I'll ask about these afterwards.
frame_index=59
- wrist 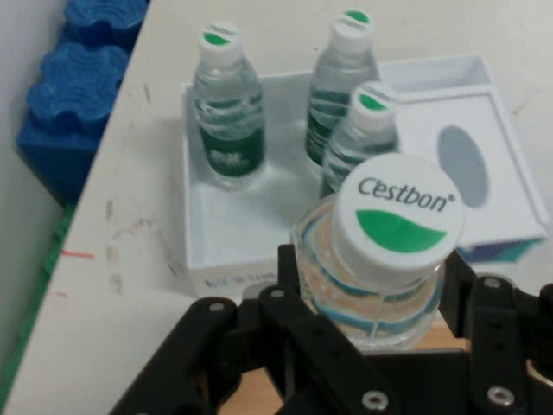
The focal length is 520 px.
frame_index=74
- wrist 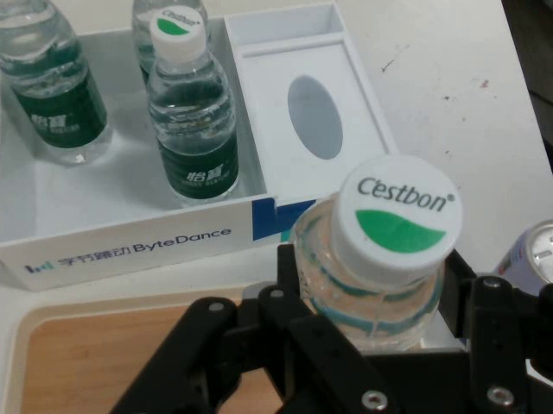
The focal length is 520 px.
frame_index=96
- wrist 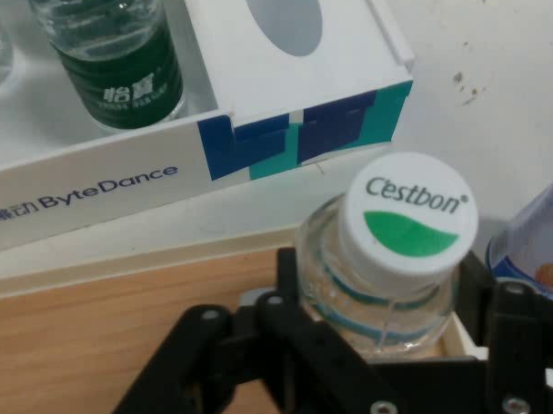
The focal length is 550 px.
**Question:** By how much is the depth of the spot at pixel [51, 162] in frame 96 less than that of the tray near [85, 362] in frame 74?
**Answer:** 11.2 cm

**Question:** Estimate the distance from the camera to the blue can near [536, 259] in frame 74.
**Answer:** about 30.6 cm

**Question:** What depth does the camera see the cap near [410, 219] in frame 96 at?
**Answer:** about 14.0 cm

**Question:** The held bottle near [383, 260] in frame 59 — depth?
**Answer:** about 13.6 cm

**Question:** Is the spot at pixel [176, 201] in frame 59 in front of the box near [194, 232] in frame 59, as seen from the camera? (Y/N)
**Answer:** N

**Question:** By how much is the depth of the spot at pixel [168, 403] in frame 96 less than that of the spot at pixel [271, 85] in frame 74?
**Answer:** 33.3 cm

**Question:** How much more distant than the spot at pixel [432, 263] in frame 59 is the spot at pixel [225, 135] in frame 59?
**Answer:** about 30.2 cm

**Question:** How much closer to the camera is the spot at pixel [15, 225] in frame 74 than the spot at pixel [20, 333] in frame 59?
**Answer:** 29.0 cm

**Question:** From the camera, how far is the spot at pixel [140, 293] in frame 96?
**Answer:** about 31.1 cm

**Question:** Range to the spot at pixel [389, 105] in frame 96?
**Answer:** about 32.1 cm

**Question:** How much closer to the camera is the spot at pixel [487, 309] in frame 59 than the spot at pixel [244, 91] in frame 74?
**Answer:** 29.8 cm

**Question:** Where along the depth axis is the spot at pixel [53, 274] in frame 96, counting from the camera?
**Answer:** about 31.0 cm

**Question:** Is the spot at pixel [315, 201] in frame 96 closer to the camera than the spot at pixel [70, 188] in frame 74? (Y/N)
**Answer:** Y

